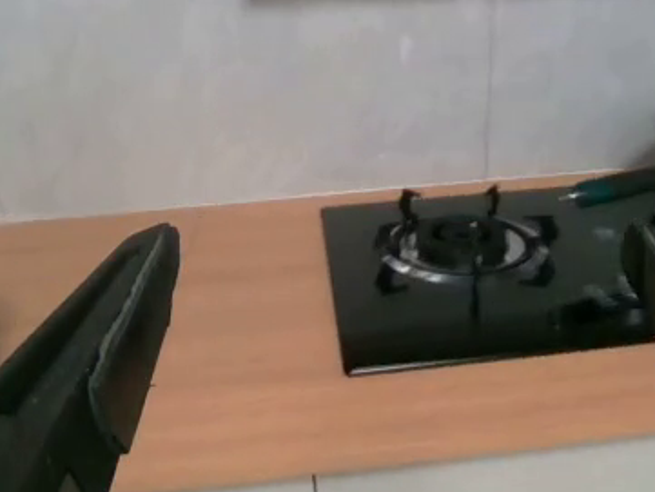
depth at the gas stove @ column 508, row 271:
67.9cm
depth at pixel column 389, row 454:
47.2cm
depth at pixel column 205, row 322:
62.6cm
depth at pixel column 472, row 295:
63.6cm
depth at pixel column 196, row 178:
100.2cm
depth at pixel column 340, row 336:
58.1cm
